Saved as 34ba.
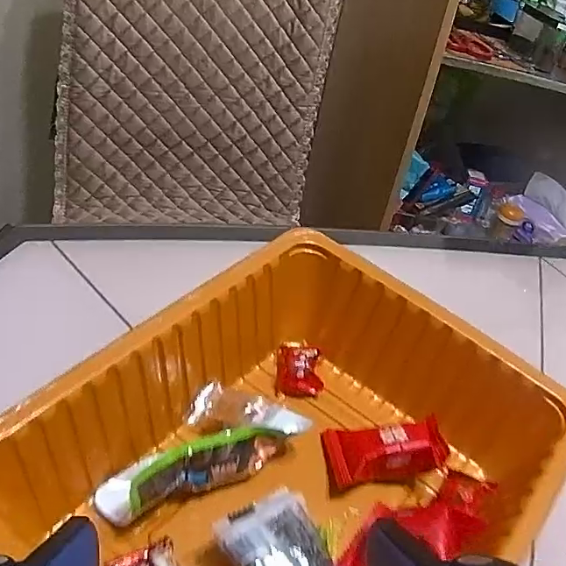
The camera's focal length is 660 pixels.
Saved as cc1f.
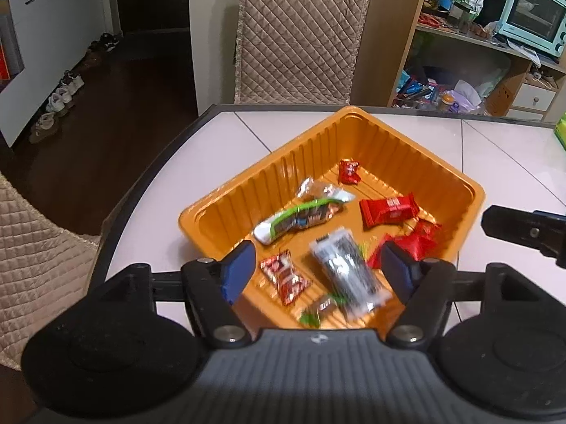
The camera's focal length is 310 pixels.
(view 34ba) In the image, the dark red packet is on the right.
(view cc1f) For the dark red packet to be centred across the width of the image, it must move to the left.
